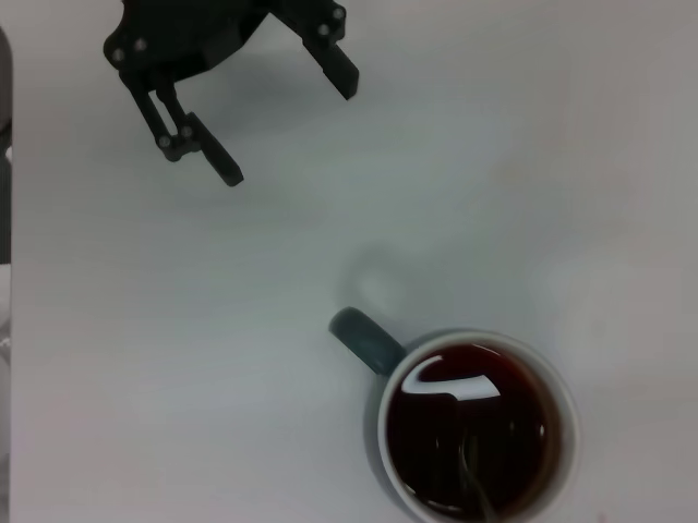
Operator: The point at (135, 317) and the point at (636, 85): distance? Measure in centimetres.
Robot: 31
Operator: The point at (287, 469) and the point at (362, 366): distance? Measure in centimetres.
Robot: 6
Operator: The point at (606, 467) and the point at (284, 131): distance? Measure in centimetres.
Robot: 25
